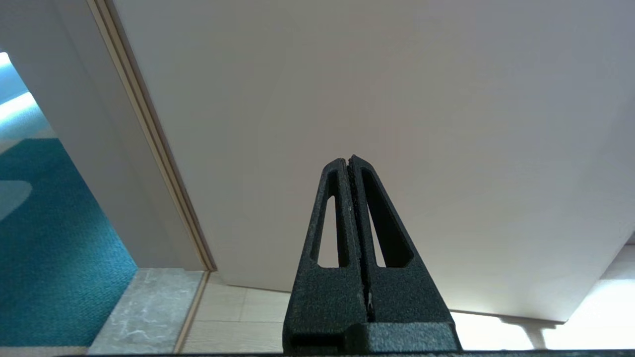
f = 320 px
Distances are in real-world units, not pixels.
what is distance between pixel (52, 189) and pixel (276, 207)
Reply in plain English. ~138.6 cm
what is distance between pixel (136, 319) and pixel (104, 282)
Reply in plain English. ~25.8 cm
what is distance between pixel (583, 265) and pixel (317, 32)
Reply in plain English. ~74.2 cm
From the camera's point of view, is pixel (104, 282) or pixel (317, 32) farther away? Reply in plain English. Pixel (104, 282) is further.
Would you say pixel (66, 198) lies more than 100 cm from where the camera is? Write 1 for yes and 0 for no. 1
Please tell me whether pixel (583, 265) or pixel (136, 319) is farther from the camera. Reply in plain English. Pixel (136, 319) is further.
